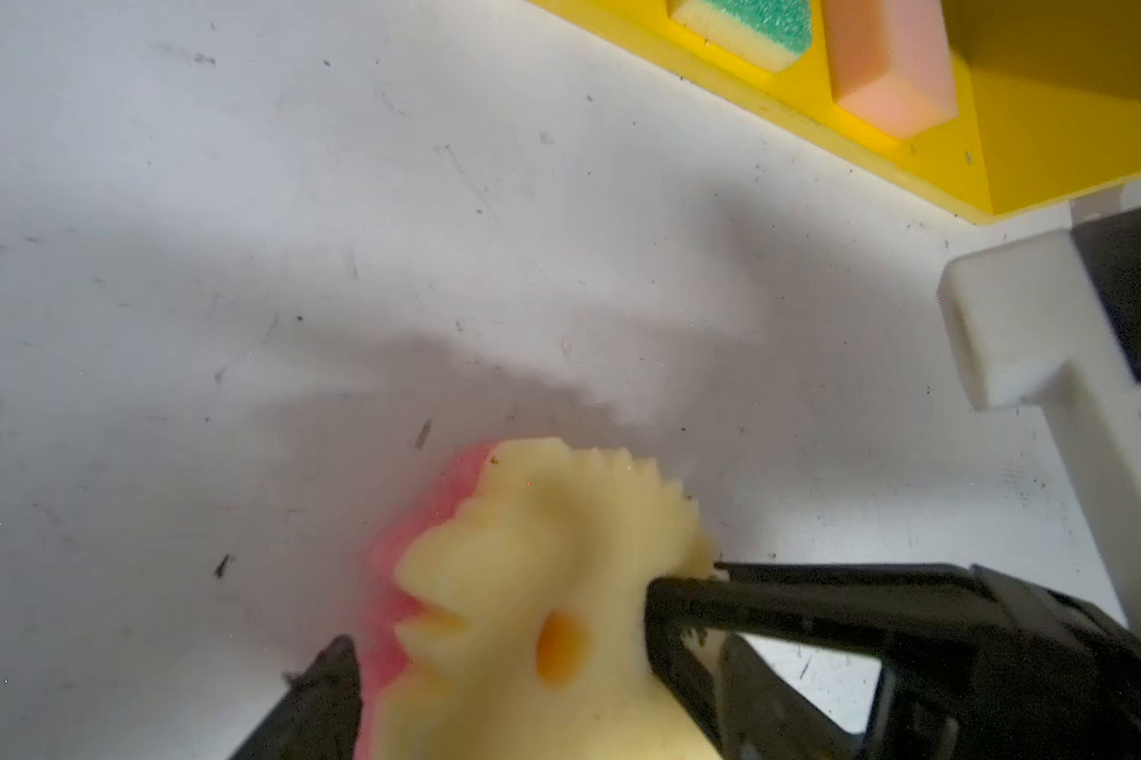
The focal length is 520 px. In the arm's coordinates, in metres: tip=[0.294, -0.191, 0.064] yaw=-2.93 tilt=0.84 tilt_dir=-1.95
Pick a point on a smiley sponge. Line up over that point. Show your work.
Smiley sponge: pixel (524, 727)
Spot straight below the gripper: (476, 633)
Offset right in the picture ≈ 0.013 m
Offset up in the picture ≈ -0.020 m
Picture right, in the arm's axes = (cos(yaw), sin(yaw)) = (cos(-2.93), sin(-2.93)) = (-0.978, -0.210)
Picture up, in the arm's axes = (-sin(yaw), cos(yaw)) = (0.210, -0.978)
Move = offset right × picture right + offset up × picture up = 0.013 × (-0.978, -0.210) + (-0.020) × (0.210, -0.978) = (-0.017, 0.017) m
Target = tip + move = (0.294, -0.191) + (-0.017, 0.017) = (0.277, -0.174) m
Distance to move = √((-0.017)² + 0.017²) = 0.024 m
Lined up to begin with (within 0.02 m)? 0.024 ≥ 0.02, so no
